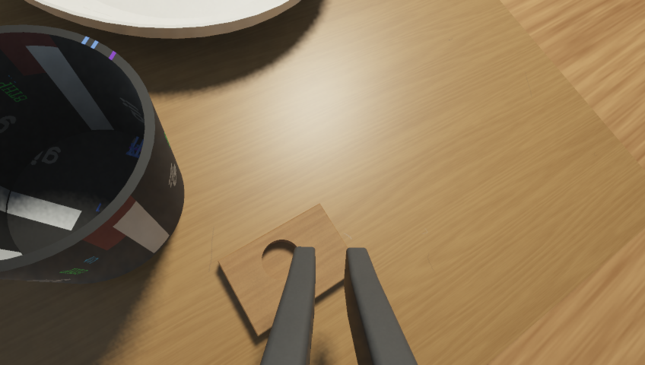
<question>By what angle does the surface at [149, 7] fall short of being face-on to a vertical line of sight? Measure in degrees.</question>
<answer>0 degrees.</answer>
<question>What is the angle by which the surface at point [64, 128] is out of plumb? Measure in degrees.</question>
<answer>3 degrees.</answer>
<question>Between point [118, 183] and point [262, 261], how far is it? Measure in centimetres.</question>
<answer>9 centimeters.</answer>
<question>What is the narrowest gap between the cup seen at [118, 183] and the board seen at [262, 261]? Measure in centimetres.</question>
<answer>3 centimeters.</answer>
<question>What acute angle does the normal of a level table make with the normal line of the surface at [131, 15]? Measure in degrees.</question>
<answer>20 degrees.</answer>
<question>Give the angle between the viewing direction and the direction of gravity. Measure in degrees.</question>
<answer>23 degrees.</answer>
